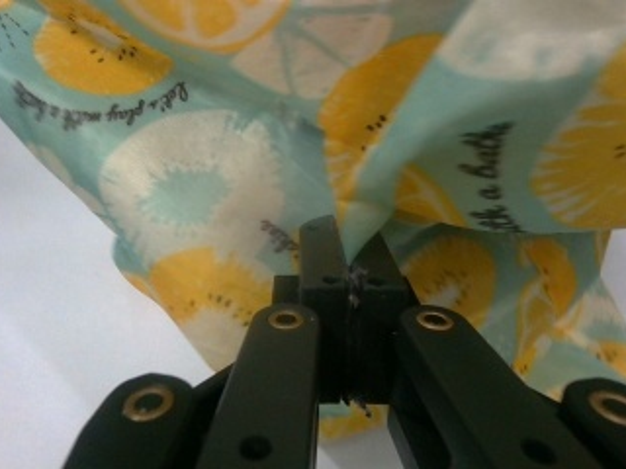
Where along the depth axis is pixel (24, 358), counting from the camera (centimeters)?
18.1 centimeters
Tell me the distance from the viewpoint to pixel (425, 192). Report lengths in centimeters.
8.9 centimeters
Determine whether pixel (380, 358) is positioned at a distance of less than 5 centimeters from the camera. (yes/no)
no
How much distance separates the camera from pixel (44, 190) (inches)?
9.3 inches
